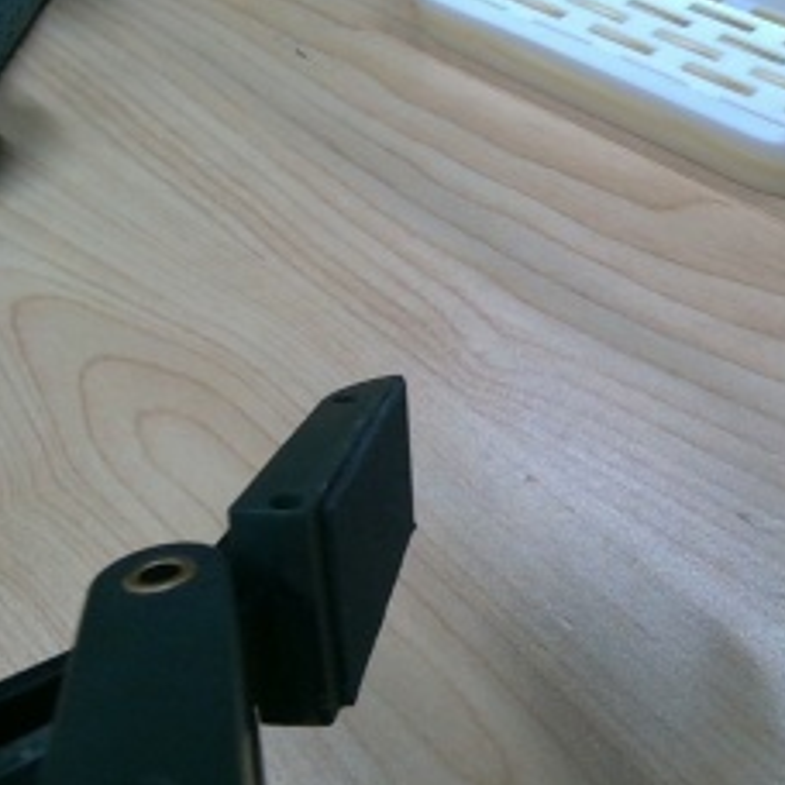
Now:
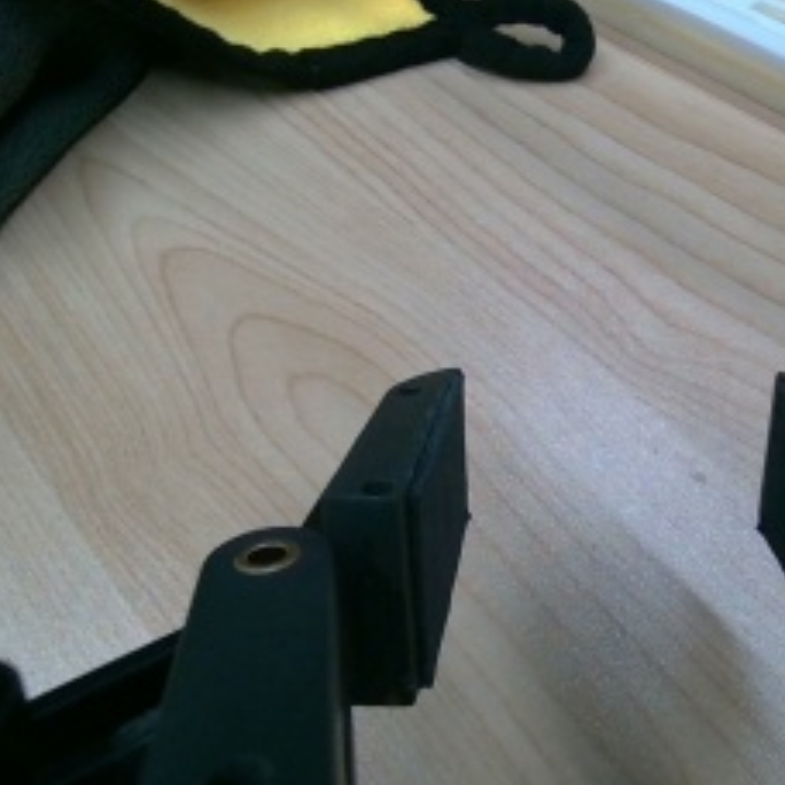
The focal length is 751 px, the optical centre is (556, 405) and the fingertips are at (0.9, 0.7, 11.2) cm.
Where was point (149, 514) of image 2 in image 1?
out of view
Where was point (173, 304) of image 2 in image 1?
[24, 352]
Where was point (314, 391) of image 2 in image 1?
[161, 426]
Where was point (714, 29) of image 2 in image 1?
[552, 53]
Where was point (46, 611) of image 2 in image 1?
out of view
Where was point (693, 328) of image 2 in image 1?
[529, 339]
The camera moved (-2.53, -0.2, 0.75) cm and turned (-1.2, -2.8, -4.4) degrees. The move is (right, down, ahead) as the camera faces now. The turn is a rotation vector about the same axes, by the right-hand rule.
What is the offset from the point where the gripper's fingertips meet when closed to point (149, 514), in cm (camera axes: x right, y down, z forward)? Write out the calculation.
Same point in image 1: out of view, so can't triangulate
Depth by eye ≈ 13.6 cm
Right of the camera = (x - centre x) × depth / focal length = (149 - 556) × 13.6 / 751 = -7.4 cm
Down from the camera = (y - centre y) × depth / focal length = (514 - 405) × 13.6 / 751 = 2.0 cm
Offset = (right, down, depth) - fingertips = (-7.4, 2.0, 13.6) - (0.9, 0.7, 11.2) = (-8.3, 1.3, 2.4) cm
Between the fingers? no
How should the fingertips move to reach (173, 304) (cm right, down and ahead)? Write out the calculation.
Same point in image 1: (24, 352)
Lens distortion: small
Corrected for the turn = (24, 352) rotated by (1.2, 2.8, 4.4) degrees = (82, 300)
Parallax in x = 82 - 173 = -91 px
Pixels from centre = 82 - 556 = -474 px
Depth = (focal length × move right - pixels from centre × move ahead) / parallax = (751 × (-2.53) - (-474) × 0.75) / (-91) = (-1900.03 - (-355.5)) / (-91) = -1544.53 / (-91) = 17.0 cm
Right of the camera = (x - centre x) × depth / focal length = (173 - 556) × 17.0 / 751 = -8.7 cm
Down from the camera = (y - centre y) × depth / focal length = (304 - 405) × 17.0 / 751 = -2.3 cm
Offset = (right, down, depth) - fingertips = (-8.7, -2.3, 17.0) - (0.9, 0.7, 11.2) = (-9.6, -3.0, 5.8) cm
Between the fingers? no
